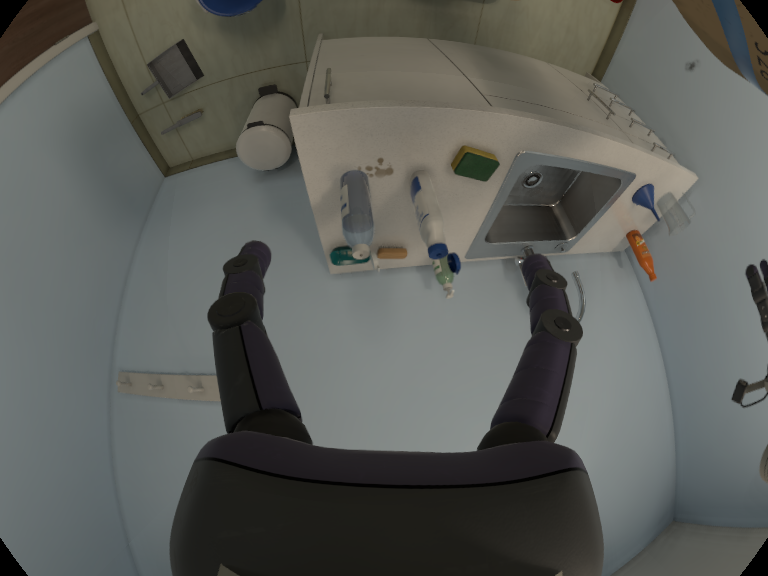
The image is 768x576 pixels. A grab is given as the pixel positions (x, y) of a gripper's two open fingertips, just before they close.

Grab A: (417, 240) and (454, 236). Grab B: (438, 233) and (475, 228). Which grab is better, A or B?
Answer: A

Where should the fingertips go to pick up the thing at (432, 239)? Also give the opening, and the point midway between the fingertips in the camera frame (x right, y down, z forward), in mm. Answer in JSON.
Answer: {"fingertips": [[419, 246], [451, 237]], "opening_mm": 66, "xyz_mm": [102, -91, 532]}

